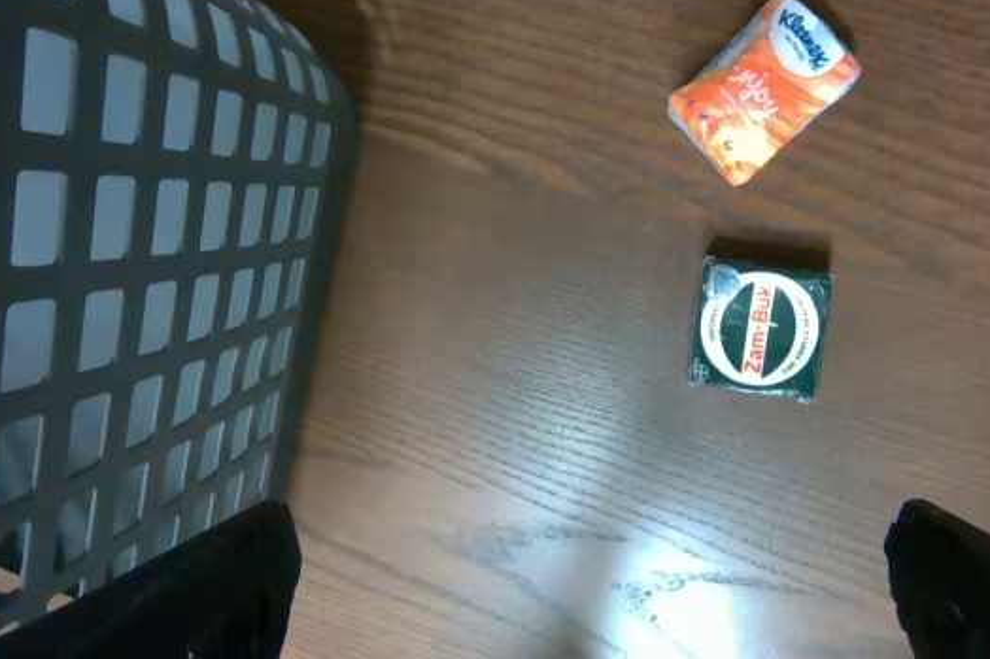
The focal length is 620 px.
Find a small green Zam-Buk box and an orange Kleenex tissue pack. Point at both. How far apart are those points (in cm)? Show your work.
Small green Zam-Buk box: at (762, 327), depth ~ 29.6 cm
Orange Kleenex tissue pack: at (766, 87), depth ~ 27.1 cm
Gap in the image plane ~ 10.7 cm
Depth gap = 29.6 - 27.1 = 2.5 cm
Distance = sqrt(gap in the image plane**2 + depth gap**2) = sqrt(10.7**2 + 2.5**2) = 11.0 cm
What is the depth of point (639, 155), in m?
0.318
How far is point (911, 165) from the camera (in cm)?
29.6
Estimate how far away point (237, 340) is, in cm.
26.8
